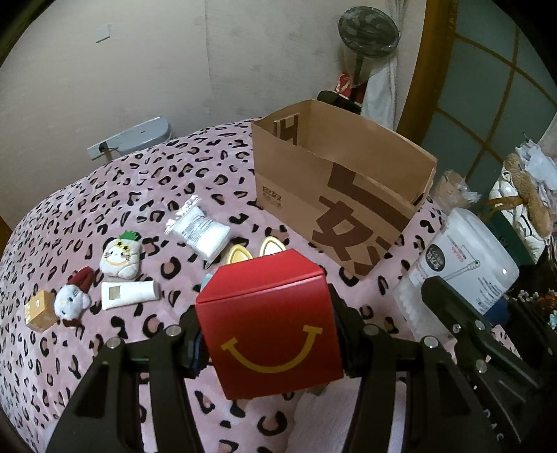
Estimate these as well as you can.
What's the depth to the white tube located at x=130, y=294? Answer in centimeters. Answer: About 25.5 centimeters from the camera.
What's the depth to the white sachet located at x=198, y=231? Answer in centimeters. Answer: About 30.4 centimeters from the camera.
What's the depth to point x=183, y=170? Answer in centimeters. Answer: About 45.8 centimeters from the camera.
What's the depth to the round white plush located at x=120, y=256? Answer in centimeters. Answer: About 27.4 centimeters from the camera.
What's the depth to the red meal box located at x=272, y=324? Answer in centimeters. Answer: About 7.2 centimeters from the camera.
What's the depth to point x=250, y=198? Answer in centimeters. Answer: About 39.2 centimeters from the camera.
